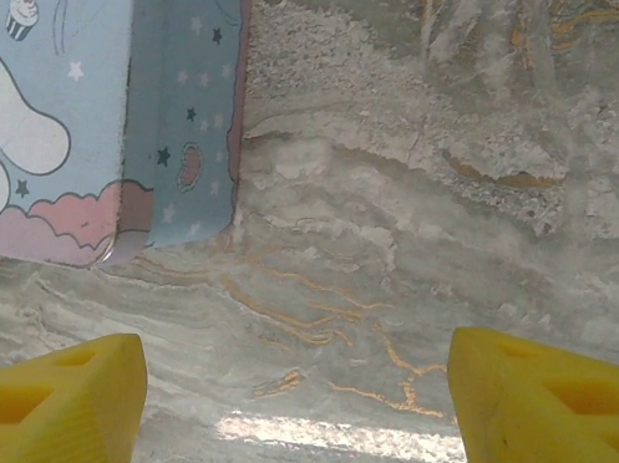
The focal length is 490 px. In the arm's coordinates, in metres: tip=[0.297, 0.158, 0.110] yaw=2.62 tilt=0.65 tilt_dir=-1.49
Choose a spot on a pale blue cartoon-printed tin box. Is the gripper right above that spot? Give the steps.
Pale blue cartoon-printed tin box: pixel (70, 18)
Spot straight below the gripper: (397, 282)
Gap right in the picture ≈ -0.078 m
Gap up in the picture ≈ 0.087 m
Picture right, in the arm's axes = (cos(yaw), sin(yaw)) = (cos(2.62), sin(2.62)) = (-0.867, 0.498)
Picture up, in the arm's axes = (-sin(yaw), cos(yaw)) = (-0.498, -0.867)
Move = gap right × picture right + gap up × picture up = -0.078 × (-0.867, 0.498) + 0.087 × (-0.498, -0.867) = (0.024, -0.114) m
New position = tip + move = (0.297, 0.158) + (0.024, -0.114) = (0.321, 0.044) m
Length of the move = √(0.024² + (-0.114)²) = 0.116 m
Lined up (within 0.02 m)? 0.116 ≥ 0.02, so no
